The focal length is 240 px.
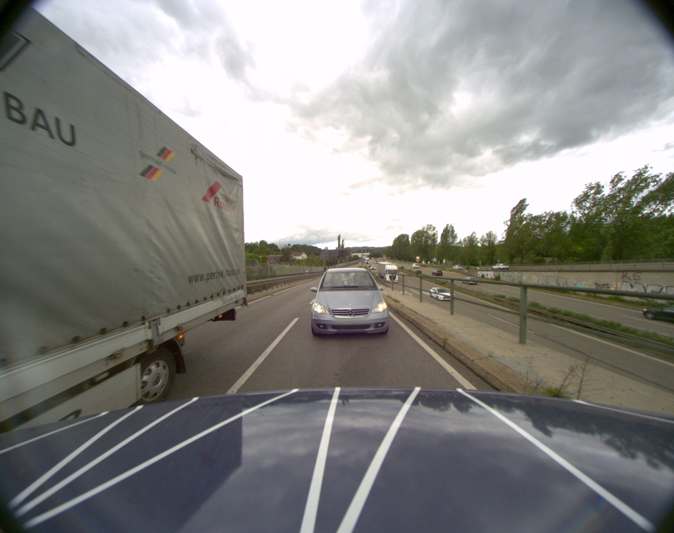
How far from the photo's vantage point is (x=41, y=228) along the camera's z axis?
147cm

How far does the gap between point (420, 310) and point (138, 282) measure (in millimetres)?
7463

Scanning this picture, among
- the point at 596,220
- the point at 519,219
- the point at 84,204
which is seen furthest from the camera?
the point at 519,219

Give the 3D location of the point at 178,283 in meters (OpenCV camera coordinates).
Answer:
(-1.85, 0.17, 2.74)

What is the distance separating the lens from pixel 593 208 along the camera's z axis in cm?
4448

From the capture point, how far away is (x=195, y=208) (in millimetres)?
3189

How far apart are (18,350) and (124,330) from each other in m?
0.71

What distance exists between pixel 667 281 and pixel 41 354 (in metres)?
43.5

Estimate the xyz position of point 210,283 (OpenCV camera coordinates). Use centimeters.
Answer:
(-190, 22, 350)

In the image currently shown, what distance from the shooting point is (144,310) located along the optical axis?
2292 mm

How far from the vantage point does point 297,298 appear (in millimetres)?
13872

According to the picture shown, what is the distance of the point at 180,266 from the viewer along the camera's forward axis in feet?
9.25

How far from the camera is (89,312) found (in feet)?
5.81

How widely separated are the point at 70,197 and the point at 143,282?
0.89 m

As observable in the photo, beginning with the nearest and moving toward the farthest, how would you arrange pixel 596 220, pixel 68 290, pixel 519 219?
1. pixel 68 290
2. pixel 596 220
3. pixel 519 219

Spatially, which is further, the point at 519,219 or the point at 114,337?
the point at 519,219

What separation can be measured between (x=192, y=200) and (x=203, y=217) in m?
0.26

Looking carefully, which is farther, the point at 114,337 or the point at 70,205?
the point at 114,337

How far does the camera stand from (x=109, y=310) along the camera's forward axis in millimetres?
1910

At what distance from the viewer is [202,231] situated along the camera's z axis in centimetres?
332

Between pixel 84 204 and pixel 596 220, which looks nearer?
pixel 84 204

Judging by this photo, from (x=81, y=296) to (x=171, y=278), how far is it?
940 millimetres

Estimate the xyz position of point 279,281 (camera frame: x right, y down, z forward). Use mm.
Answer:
(-4836, 1000, 19331)
